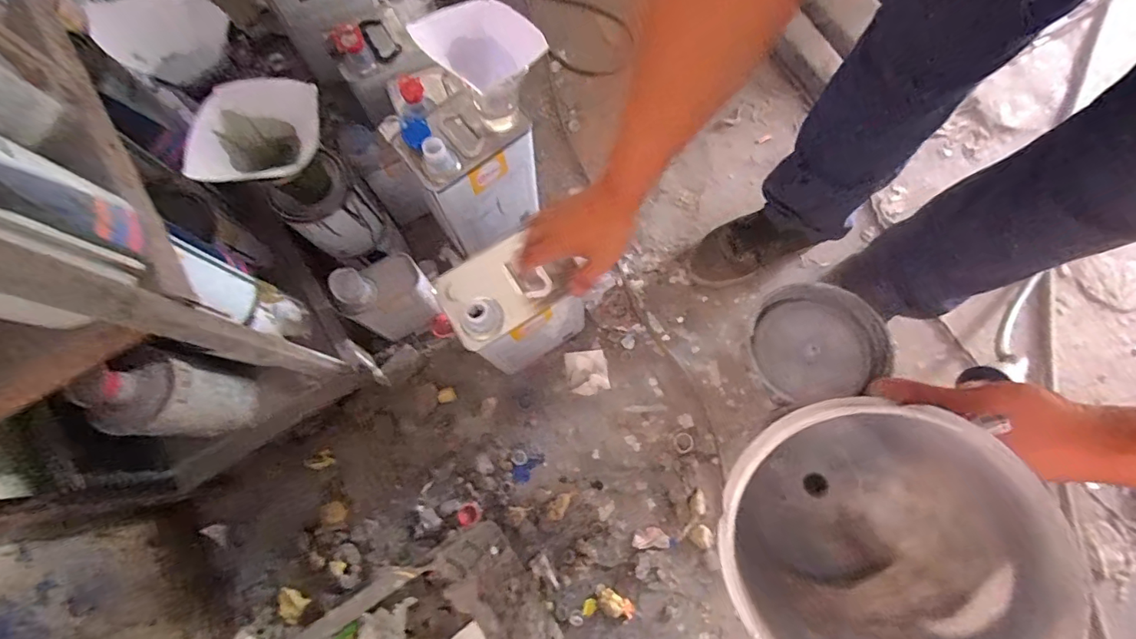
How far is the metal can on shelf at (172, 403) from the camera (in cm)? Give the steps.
Edge pixels: (86, 407), (258, 410)
Real span ~ 20.4 cm
Apparent span = sqrt((258 - 86)**2 + (410 - 407)**2) = 172 px
Focal length ~ 480 px
Depth = focal length * real span / apparent span = 480 * 20.4 / 172 = 56.9 cm
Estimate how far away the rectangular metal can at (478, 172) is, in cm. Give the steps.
Edge pixels: (440, 103), (520, 230)
Real span ~ 22.7 cm
Apparent span = sqrt((520 - 440)**2 + (230 - 103)**2) = 150 px
Depth = focal length * real span / apparent span = 480 * 22.7 / 150 = 72.6 cm
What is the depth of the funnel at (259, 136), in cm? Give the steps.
Edge pixels: (186, 138), (320, 138)
Real span ~ 14.1 cm
Apparent span = 320 - 186 = 134 px
Depth = focal length * real span / apparent span = 480 * 14.1 / 134 = 50.5 cm
